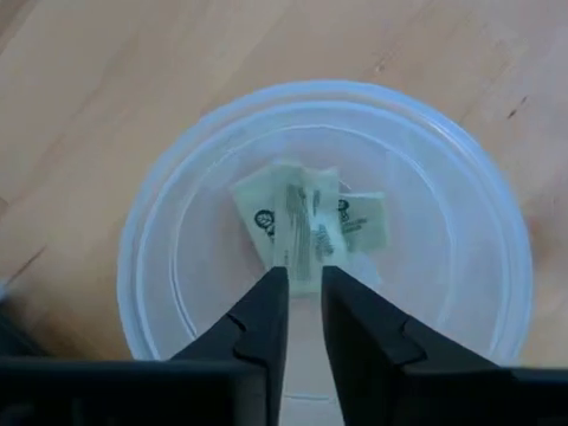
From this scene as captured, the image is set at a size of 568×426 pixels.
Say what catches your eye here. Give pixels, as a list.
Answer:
- clear round bin (159, 237)

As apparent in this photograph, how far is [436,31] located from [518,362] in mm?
162

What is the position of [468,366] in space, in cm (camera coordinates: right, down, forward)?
(2.7, 2.3, 5.8)

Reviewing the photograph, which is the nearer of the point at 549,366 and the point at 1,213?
the point at 1,213

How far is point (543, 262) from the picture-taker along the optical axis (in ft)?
0.621

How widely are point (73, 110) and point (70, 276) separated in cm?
7.8

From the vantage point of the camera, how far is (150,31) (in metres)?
0.168

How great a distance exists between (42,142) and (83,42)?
1.95 inches

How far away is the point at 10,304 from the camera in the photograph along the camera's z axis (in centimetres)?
17.6

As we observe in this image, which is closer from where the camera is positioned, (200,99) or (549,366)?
(200,99)

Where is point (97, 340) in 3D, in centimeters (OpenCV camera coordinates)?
(-9.1, 6.2, 18.0)

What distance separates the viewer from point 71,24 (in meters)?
0.165

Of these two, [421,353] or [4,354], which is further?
[4,354]

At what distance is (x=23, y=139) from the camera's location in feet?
0.551

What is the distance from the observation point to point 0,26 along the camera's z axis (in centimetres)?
16.3

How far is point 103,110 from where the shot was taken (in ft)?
0.556

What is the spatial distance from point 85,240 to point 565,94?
23.1cm

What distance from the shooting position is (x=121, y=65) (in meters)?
0.168
